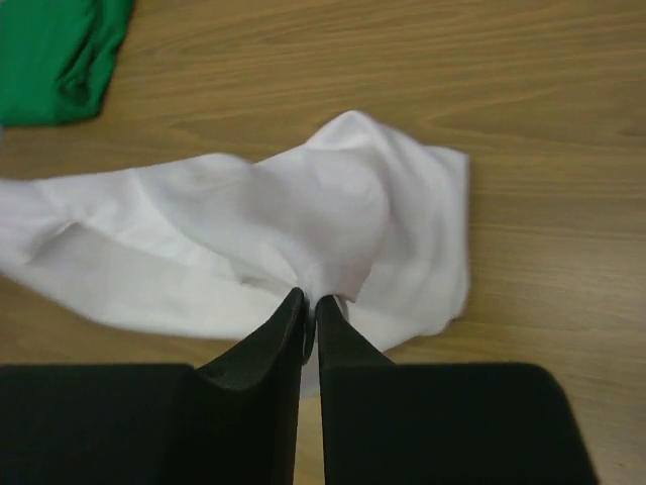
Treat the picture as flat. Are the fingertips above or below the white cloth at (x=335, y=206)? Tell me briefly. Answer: The fingertips appear below the white cloth at (x=335, y=206) in the picture.
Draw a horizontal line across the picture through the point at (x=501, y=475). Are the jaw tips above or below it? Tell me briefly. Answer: The jaw tips appear above the point at (x=501, y=475) in the picture.
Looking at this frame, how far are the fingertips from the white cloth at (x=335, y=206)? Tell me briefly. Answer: 14.9cm away.
